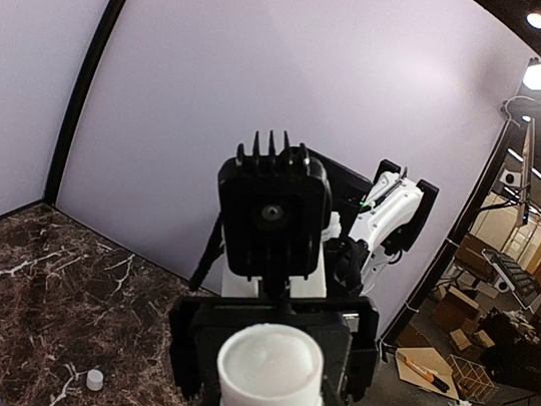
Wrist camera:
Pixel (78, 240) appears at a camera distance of 71.3 cm.
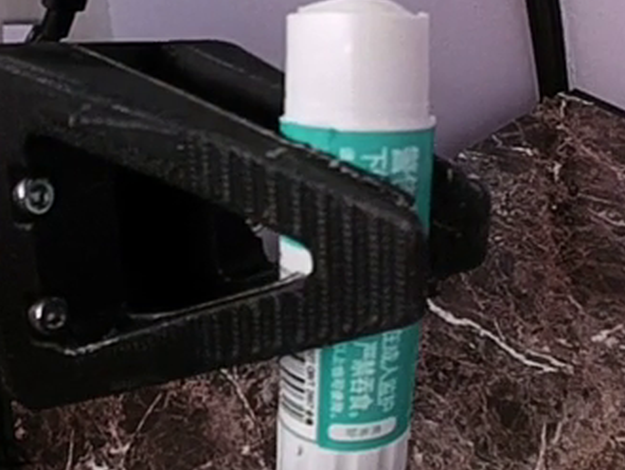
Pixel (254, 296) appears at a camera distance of 9.2 cm.
